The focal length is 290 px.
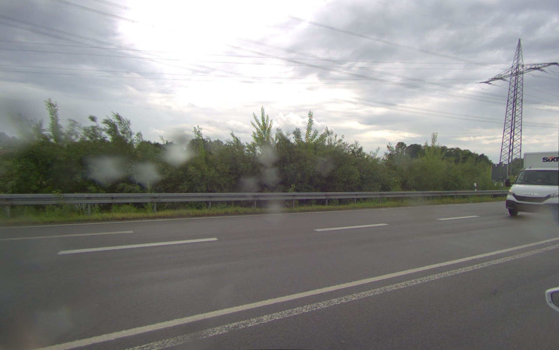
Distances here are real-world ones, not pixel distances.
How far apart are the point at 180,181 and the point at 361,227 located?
1003 cm

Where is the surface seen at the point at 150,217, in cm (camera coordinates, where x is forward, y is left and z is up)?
(987, 452, -132)

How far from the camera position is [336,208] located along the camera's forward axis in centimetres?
1310

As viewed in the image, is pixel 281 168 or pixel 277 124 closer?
pixel 281 168

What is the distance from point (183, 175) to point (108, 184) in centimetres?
346

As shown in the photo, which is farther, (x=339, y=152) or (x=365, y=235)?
(x=339, y=152)

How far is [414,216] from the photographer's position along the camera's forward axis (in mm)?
11236

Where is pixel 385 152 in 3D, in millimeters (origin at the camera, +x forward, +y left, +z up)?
(28253, -10184, 2304)

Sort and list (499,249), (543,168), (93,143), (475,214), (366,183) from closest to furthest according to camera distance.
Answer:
1. (499,249)
2. (475,214)
3. (93,143)
4. (543,168)
5. (366,183)

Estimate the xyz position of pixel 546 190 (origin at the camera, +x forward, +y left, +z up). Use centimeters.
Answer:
(1275, -1181, -58)

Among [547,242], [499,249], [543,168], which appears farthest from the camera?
[543,168]

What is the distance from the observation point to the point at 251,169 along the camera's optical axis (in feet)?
58.3

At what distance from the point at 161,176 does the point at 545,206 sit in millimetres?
18653

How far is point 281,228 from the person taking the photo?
26.8 ft

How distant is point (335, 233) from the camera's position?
291 inches

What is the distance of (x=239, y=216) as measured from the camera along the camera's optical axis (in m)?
10.1

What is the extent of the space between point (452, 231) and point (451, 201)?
40.3 feet

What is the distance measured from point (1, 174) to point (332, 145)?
16481mm

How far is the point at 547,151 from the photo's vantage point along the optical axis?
14.4 metres

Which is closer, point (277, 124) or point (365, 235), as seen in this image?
point (365, 235)

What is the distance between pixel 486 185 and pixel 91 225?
32.1 meters

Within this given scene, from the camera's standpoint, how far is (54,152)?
42.2ft

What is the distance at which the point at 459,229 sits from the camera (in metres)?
8.57
